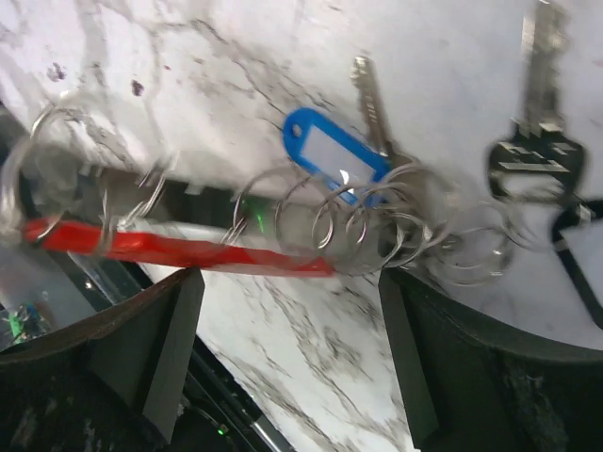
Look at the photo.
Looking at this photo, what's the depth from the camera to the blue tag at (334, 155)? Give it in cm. 14.0 cm
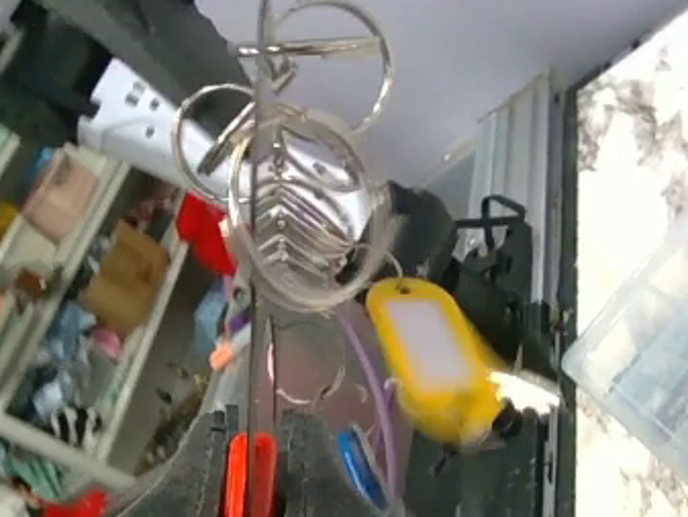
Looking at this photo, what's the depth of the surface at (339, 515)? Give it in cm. 9.0 cm
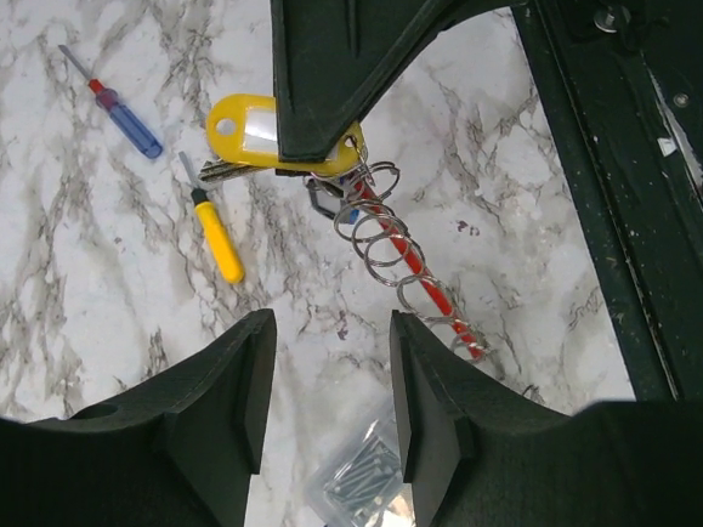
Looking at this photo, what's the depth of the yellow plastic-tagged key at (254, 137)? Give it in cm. 14.4 cm
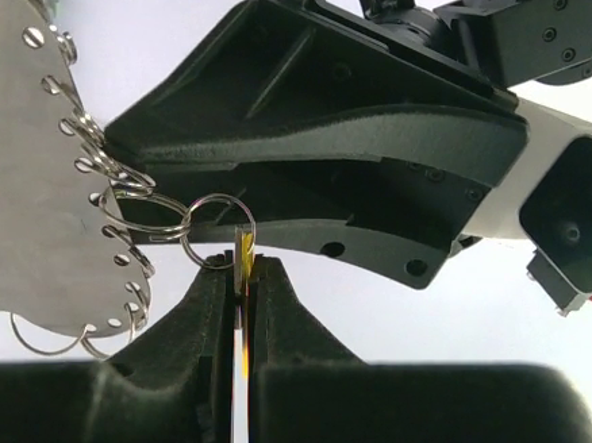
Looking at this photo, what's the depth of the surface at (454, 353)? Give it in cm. 82.8 cm
